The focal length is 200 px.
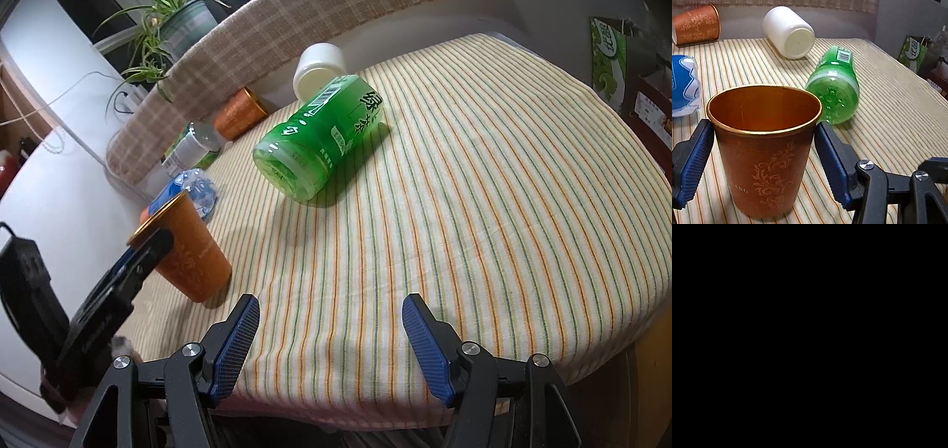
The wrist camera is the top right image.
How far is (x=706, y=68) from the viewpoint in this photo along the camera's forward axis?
10.46 inches

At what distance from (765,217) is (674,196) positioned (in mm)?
92

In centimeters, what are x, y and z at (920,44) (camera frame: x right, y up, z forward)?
(45.9, 23.7, 70.2)

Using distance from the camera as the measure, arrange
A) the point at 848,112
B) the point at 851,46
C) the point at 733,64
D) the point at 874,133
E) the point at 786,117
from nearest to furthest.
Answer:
the point at 786,117, the point at 848,112, the point at 874,133, the point at 733,64, the point at 851,46

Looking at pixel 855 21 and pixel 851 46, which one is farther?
pixel 855 21

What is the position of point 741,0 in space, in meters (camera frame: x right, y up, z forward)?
(-0.131, 0.220, 0.343)

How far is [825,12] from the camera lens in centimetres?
47.1

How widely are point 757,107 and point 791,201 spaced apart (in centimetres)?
7.8

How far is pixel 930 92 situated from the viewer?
0.385m

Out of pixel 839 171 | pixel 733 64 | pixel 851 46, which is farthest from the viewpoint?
pixel 851 46

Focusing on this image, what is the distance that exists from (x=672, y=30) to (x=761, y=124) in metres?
0.270

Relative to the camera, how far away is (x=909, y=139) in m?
0.262

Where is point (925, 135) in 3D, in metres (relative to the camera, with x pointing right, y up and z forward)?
(0.178, -0.043, 0.275)

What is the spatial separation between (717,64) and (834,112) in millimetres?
189

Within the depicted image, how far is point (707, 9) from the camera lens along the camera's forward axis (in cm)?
29.0

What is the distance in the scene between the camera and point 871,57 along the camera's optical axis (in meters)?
0.448

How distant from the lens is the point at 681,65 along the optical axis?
0.157 meters

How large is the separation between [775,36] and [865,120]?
0.670 feet

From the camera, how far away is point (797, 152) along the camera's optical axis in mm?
109

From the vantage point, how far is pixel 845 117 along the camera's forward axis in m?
0.232

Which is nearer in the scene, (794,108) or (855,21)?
(794,108)

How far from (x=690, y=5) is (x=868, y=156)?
38.9 cm

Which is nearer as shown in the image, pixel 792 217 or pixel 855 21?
pixel 792 217
